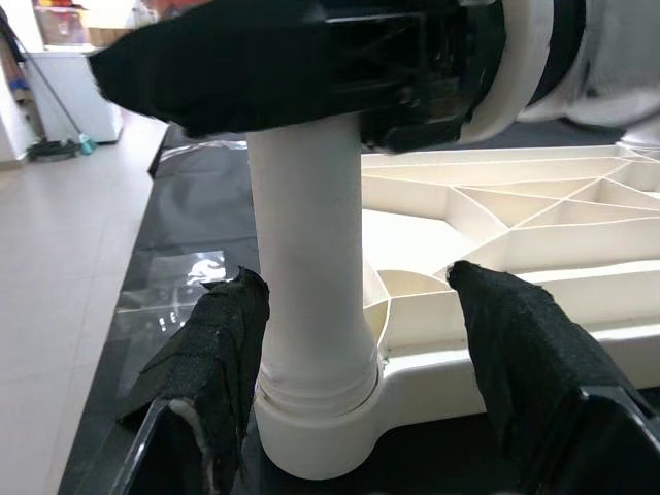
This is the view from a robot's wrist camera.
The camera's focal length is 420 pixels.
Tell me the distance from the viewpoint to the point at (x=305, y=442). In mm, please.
About 161 mm
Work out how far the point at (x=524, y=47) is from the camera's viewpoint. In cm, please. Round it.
About 10 cm
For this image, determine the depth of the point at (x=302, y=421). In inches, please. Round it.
About 6 in
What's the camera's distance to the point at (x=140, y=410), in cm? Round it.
About 6 cm
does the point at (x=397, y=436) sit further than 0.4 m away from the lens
Nope
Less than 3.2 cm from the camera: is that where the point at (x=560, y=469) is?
Nope
